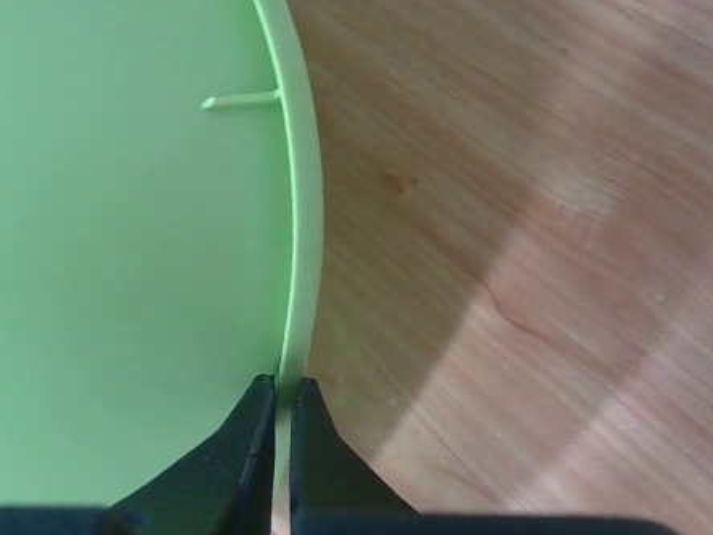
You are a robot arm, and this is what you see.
**Question:** At what distance from the camera does the surface at [479, 7] appear? Reply in plain English.
**Answer:** From where the picture was taken, the surface at [479, 7] is about 20.9 centimeters away.

**Question:** 50 centimeters — is the surface at [419, 367] closer than that to the camera? True or false?
**Answer:** true

**Question:** how far is the surface at [0, 190] from the surface at [92, 182] in real life
Reply in plain English.
**Answer:** From the surface at [92, 182] to the surface at [0, 190] it is 1.9 centimeters.

**Question:** Tell me the distance from the camera to the surface at [0, 190]. Reply in plain English.
**Answer:** The camera sees the surface at [0, 190] at a depth of 13.4 centimeters.

**Question:** I want to know how far the surface at [92, 182] is from the camera. Reply in plain English.
**Answer:** Along the camera's viewing axis, the surface at [92, 182] is 13.4 centimeters out.

**Question:** Estimate how far from the lens the surface at [569, 118] is. Reply in plain English.
**Answer:** Relative to the camera, the surface at [569, 118] sits at a depth of 19.8 centimeters.

**Question:** Report the point-to-point distance between the surface at [479, 7] and the surface at [85, 171]. Reply in plain English.
**Answer:** The Euclidean distance from the surface at [479, 7] to the surface at [85, 171] measures 13.0 centimeters.

